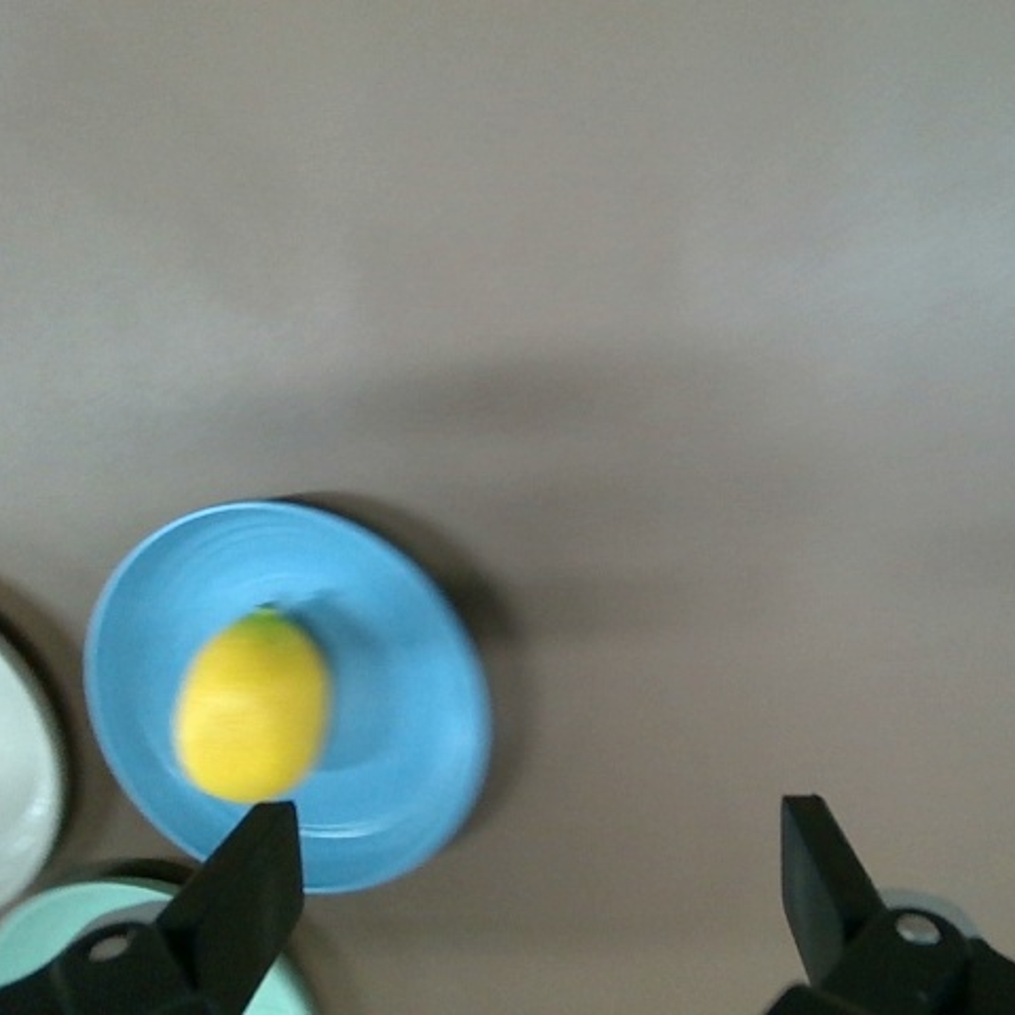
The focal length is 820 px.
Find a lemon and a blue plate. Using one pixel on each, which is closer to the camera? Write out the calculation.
Lemon: pixel (250, 705), depth ≈ 34.3 cm
Blue plate: pixel (404, 709), depth ≈ 39.5 cm
Comparison: 34.3 < 39.5
Closer: lemon
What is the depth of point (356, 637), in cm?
39.2
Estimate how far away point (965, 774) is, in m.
0.371
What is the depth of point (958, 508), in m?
0.347
